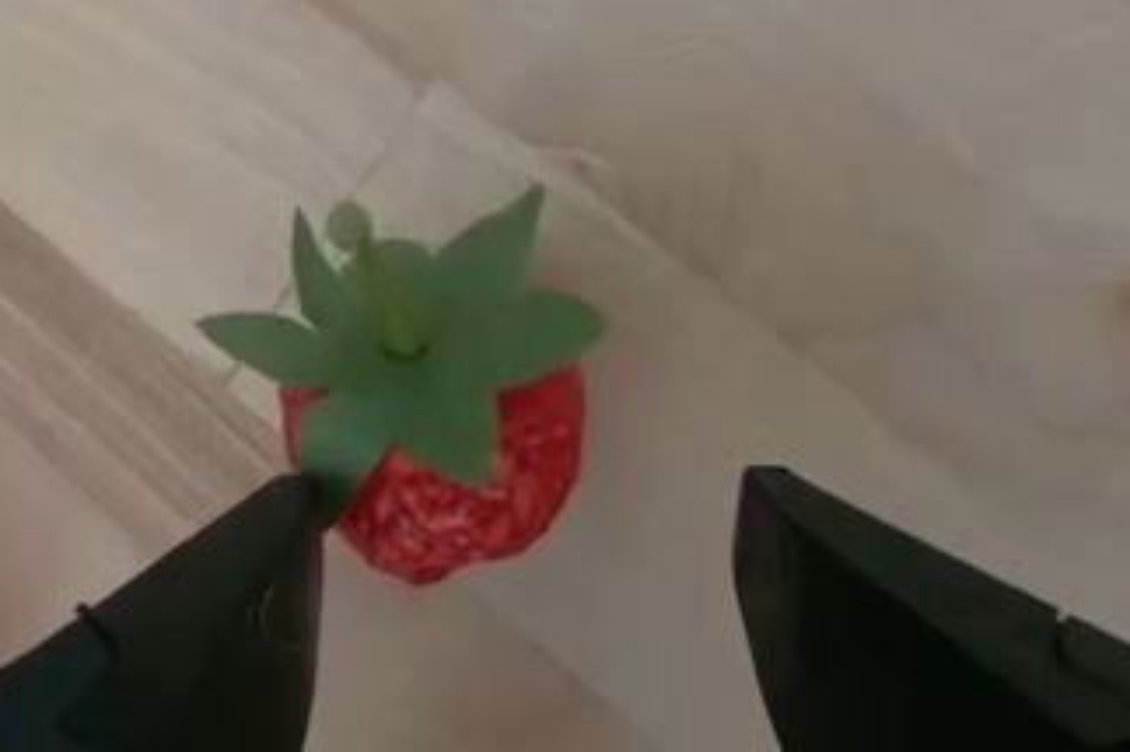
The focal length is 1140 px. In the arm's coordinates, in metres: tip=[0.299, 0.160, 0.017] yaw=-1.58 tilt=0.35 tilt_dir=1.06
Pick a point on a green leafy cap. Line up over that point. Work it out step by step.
Green leafy cap: at (425, 334)
Spot straight below the gripper: (528, 518)
Offset right in the picture ≈ -0.009 m
Offset up in the picture ≈ 0.018 m
Picture right, in the arm's axes = (cos(yaw), sin(yaw)) = (cos(-1.58), sin(-1.58)) = (-0.009, -1.000)
Picture up, in the arm's axes = (-sin(yaw), cos(yaw)) = (1.000, -0.009)
Move = offset right × picture right + offset up × picture up = -0.009 × (-0.009, -1.000) + 0.018 × (1.000, -0.009) = (0.018, 0.009) m
New position = tip + move = (0.299, 0.160) + (0.018, 0.009) = (0.317, 0.169) m
Length of the move = √(0.018² + 0.009²) = 0.02012 m
Already lined up (within 0.02 m)? 0.02012 ≥ 0.02, so no
